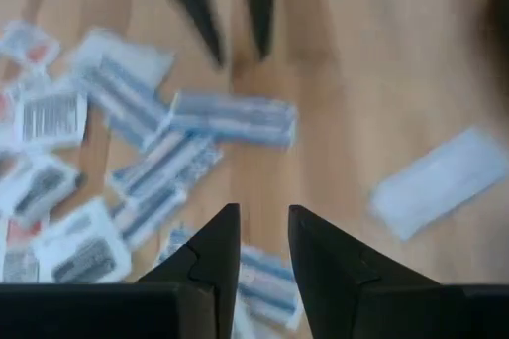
(1) Guess the length of the blue-striped white packet @ (x=256, y=120). Report lengths in inches. A rough figure will do.
Solution: Roughly 4 inches.
(2) What is the distance between the camera and the thin white packet @ (x=82, y=254)? Report lengths in inches. A rough figure will do.
Solution: Roughly 8 inches.
